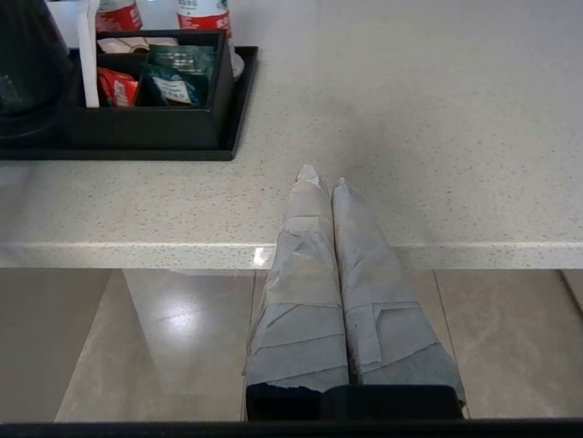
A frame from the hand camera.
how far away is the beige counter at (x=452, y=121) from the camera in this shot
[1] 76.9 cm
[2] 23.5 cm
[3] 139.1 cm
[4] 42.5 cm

[4] 42.5 cm

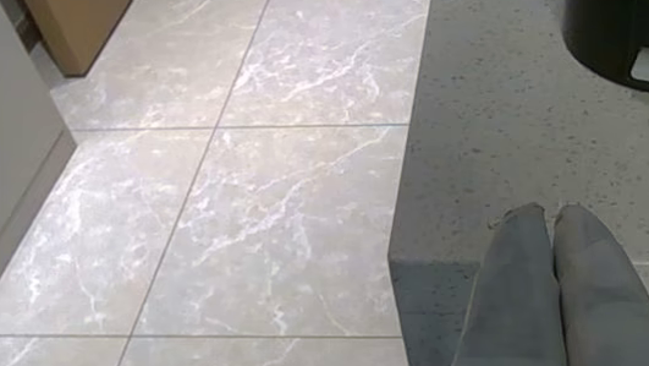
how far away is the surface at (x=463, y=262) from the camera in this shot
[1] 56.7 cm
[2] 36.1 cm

[2] 36.1 cm

